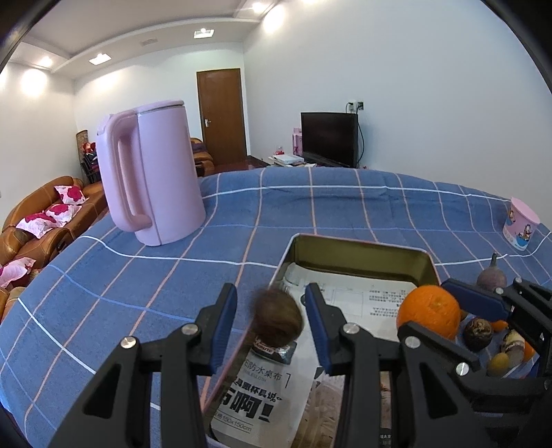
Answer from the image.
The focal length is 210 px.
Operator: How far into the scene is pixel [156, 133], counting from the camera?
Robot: around 0.23 m
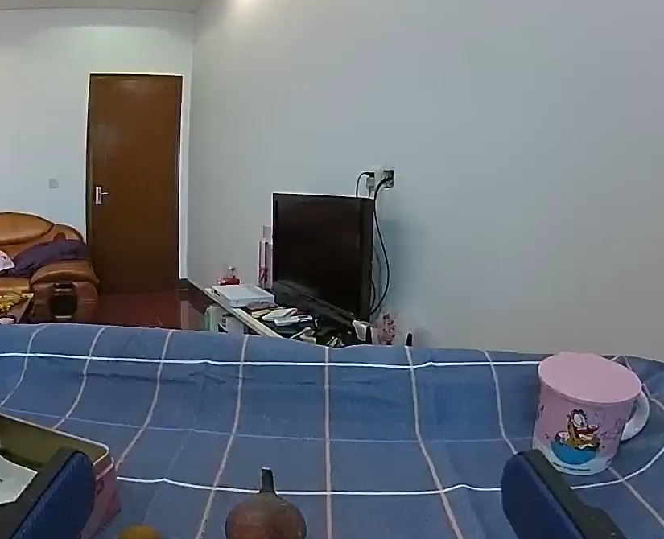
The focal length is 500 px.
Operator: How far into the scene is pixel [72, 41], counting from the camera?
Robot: around 3.70 m
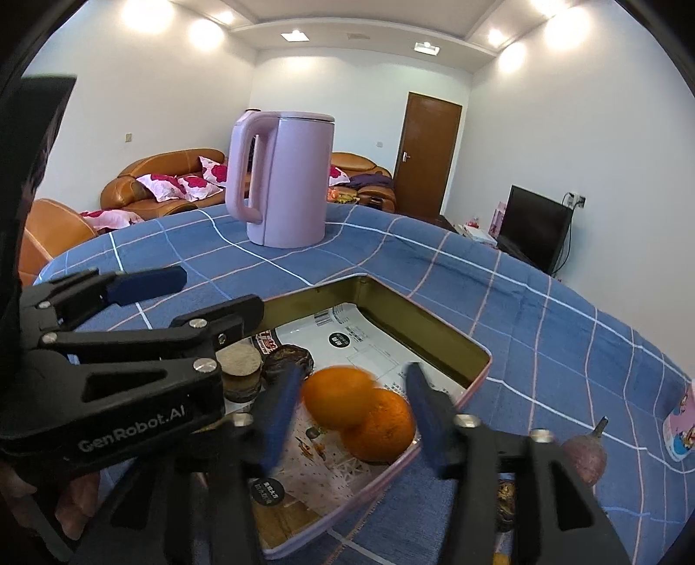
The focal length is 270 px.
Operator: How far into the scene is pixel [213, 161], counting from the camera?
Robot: around 2.64 m
